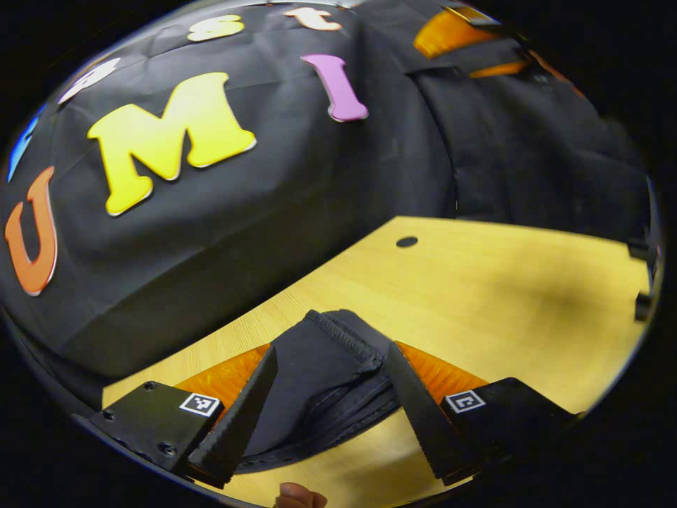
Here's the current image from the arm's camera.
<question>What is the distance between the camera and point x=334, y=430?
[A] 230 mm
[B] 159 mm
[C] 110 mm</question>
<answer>[B]</answer>
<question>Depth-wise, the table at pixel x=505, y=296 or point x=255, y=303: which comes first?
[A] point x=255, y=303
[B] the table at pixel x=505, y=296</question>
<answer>[B]</answer>
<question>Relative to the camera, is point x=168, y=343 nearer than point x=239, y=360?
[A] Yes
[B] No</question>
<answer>[B]</answer>
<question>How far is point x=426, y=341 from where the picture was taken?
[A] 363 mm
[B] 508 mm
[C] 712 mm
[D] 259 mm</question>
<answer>[D]</answer>
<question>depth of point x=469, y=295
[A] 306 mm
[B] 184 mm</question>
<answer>[A]</answer>
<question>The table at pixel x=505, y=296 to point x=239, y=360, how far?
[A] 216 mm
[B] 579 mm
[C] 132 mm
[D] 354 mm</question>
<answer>[D]</answer>
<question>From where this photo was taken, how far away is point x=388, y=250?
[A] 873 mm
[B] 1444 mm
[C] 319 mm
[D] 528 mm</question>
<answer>[D]</answer>
